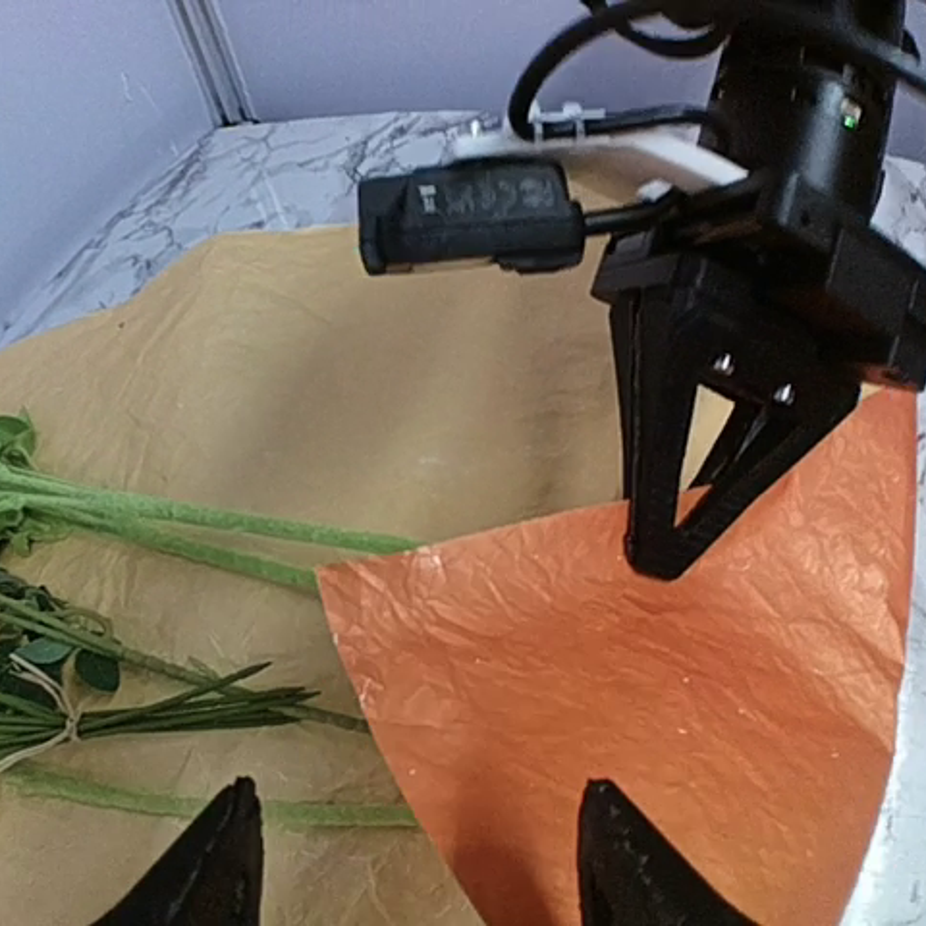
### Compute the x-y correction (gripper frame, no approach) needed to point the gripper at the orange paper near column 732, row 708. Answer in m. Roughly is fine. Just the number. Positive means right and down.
[0.09, 0.04]

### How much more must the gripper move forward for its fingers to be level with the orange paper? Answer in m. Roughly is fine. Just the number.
0.06

